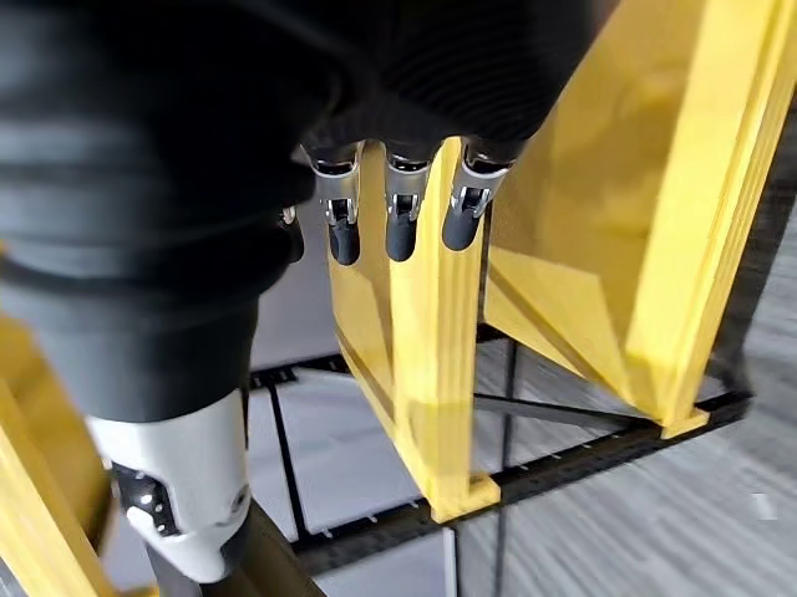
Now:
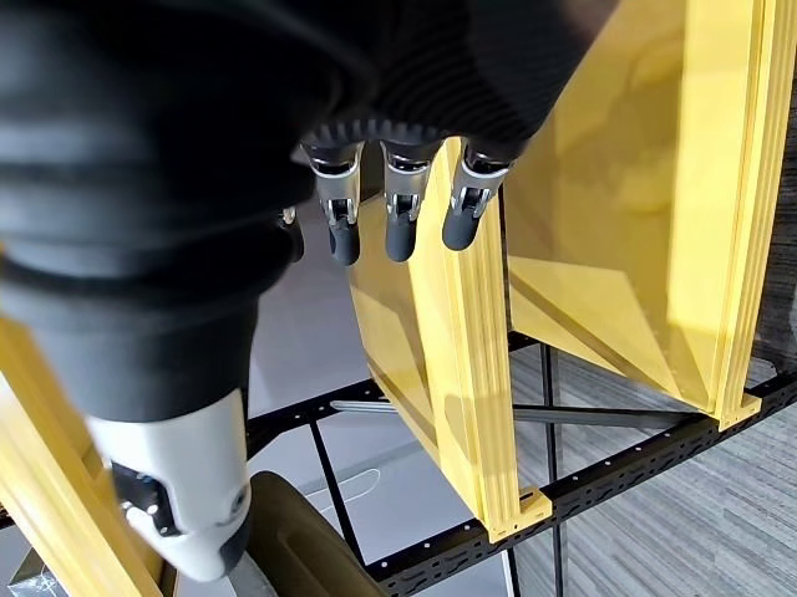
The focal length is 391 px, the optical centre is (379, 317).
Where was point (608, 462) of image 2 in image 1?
[557, 455]
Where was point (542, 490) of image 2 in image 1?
[491, 477]
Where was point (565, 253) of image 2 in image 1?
[546, 249]
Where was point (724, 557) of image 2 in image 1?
[654, 562]
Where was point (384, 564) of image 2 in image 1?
[328, 534]
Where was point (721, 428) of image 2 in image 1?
[667, 436]
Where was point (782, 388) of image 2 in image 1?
[728, 406]
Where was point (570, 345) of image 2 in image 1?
[537, 342]
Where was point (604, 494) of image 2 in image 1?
[550, 486]
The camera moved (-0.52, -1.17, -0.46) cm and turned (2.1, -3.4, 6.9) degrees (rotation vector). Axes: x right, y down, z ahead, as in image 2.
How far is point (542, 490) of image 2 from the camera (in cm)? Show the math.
In image 1: (491, 477)
Lens distortion: small
Without the rotation = (491, 477) rotated by (-2.1, 3.4, -6.9) degrees = (539, 481)
Disparity in y = 481 - 490 = -9 px, too small to triangulate
Estimated depth: about 41.5 cm
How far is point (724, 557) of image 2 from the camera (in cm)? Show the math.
In image 1: (654, 562)
Lens distortion: small
Without the rotation = (654, 562) rotated by (-2.1, 3.4, -6.9) degrees = (728, 556)
Disparity in x = 728 - 724 = 4 px, too small to triangulate
Estimated depth: about 69.9 cm
